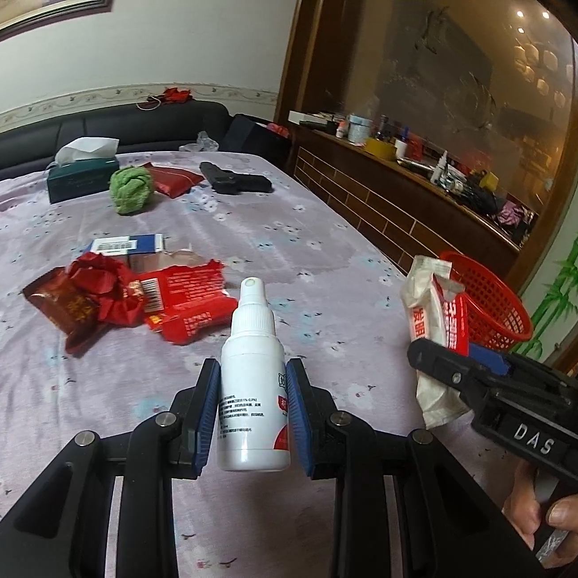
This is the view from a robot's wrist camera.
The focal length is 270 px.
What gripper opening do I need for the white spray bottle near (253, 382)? Approximately 2.6 centimetres
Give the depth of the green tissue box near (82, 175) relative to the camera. Approximately 38.0 centimetres
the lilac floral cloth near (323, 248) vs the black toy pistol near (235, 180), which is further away The black toy pistol
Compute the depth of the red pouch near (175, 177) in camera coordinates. Approximately 45.1 centimetres
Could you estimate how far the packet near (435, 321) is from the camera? Approximately 14.4 centimetres
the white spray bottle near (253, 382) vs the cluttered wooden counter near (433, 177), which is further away The cluttered wooden counter
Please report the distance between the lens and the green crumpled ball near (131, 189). Approximately 34.6 centimetres
